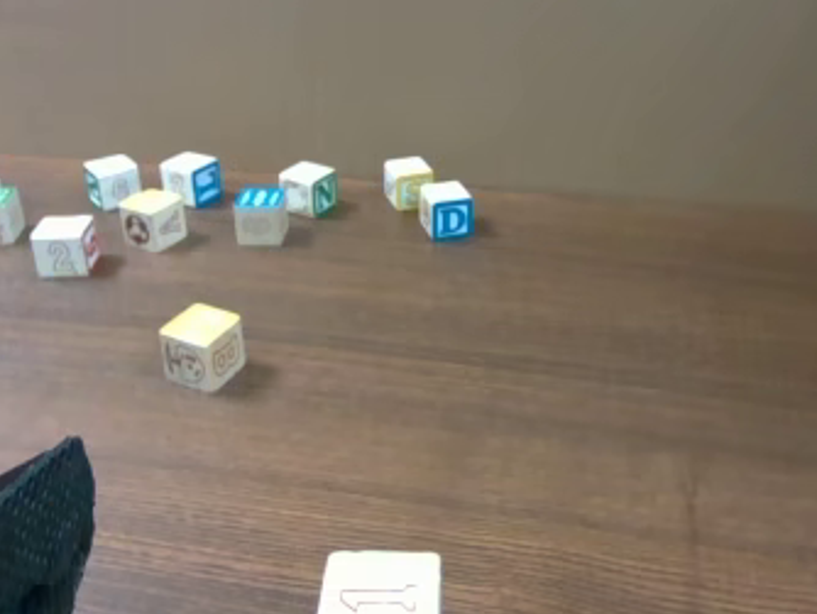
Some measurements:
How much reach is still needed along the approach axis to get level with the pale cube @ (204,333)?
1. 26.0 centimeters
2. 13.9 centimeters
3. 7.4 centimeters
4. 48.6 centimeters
1
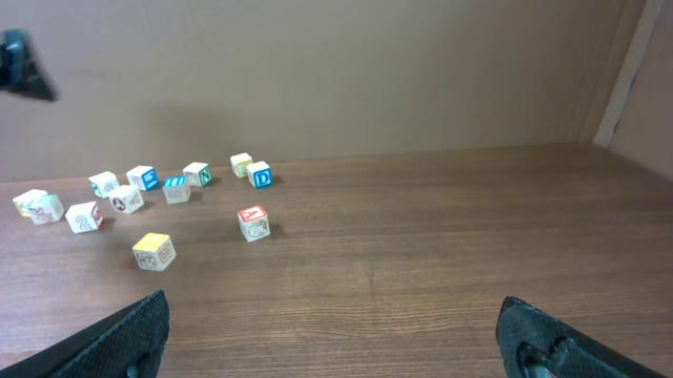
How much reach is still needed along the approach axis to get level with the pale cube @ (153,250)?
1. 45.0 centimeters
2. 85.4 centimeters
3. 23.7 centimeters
3
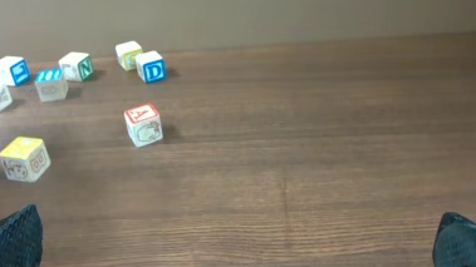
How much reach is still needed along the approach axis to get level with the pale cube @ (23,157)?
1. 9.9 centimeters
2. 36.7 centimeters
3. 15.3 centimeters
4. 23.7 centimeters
4
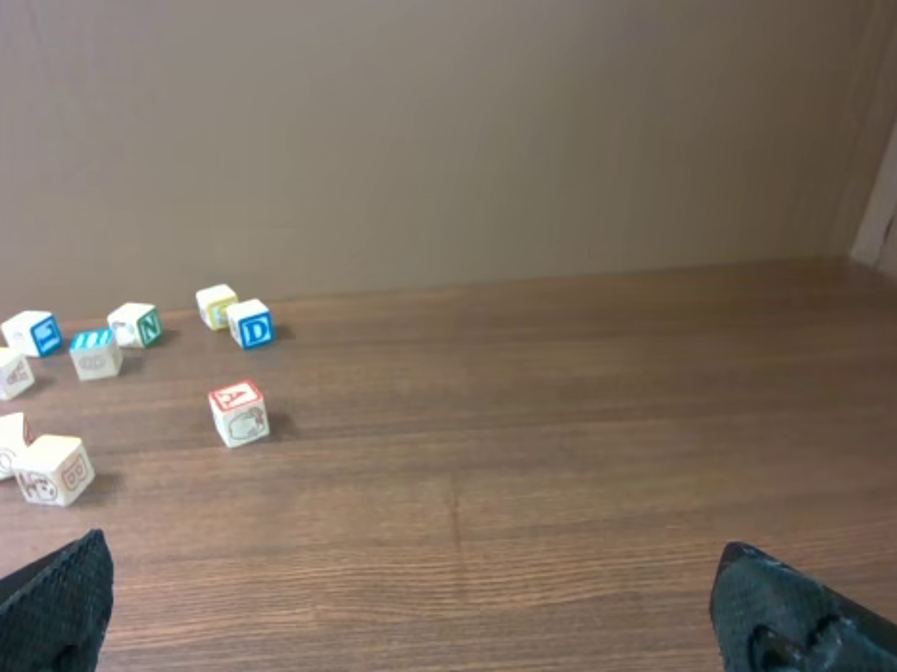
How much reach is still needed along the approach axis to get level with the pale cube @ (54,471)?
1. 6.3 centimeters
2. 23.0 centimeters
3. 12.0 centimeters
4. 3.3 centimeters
2
